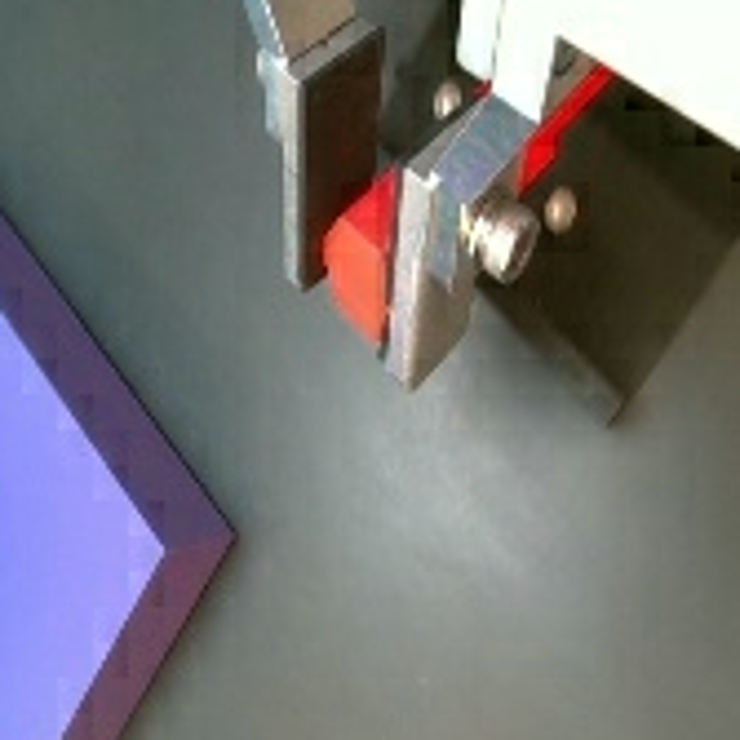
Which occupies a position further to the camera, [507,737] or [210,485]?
[210,485]

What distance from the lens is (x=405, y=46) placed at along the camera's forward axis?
0.904 ft

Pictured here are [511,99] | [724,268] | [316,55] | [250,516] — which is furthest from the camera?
[250,516]

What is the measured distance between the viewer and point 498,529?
253mm

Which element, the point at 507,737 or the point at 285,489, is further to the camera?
the point at 285,489

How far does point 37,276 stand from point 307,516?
0.504ft

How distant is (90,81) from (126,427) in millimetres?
132

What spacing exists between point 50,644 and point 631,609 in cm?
20.9

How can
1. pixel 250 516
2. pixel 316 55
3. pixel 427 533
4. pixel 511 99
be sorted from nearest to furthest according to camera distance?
1. pixel 511 99
2. pixel 316 55
3. pixel 427 533
4. pixel 250 516

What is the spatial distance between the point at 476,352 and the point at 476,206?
148 millimetres

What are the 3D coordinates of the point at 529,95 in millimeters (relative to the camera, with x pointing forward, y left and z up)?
(106, -23, 30)

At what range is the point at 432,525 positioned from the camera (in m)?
0.261

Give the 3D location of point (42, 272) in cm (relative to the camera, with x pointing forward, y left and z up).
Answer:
(31.8, 15.4, 3.4)

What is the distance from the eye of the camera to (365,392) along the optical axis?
0.892 ft

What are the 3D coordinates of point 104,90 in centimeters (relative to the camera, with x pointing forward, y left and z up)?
(32.1, 12.4, 9.7)

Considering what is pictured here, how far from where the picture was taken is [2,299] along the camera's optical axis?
0.273 meters

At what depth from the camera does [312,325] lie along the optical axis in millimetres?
281

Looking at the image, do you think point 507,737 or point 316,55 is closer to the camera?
point 316,55

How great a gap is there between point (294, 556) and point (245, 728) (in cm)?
5.9

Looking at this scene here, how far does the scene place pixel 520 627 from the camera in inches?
9.77

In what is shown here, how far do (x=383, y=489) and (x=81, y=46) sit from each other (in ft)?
0.702

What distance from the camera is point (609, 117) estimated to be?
9.56 inches

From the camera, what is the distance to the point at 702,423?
23.5 centimetres
